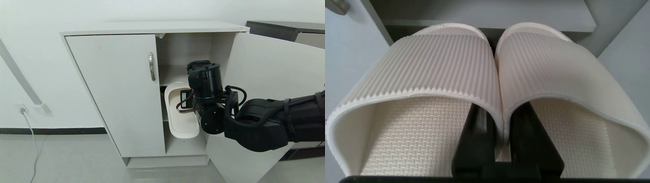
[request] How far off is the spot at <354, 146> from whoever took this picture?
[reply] 13.2 centimetres
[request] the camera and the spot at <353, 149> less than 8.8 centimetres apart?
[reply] no
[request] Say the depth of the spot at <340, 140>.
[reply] 11.8 centimetres
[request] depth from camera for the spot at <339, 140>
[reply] 11.6 centimetres
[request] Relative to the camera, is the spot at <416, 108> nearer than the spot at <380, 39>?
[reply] yes
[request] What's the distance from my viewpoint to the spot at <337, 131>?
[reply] 11.2 centimetres
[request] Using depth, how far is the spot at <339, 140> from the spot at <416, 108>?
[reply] 5.5 centimetres
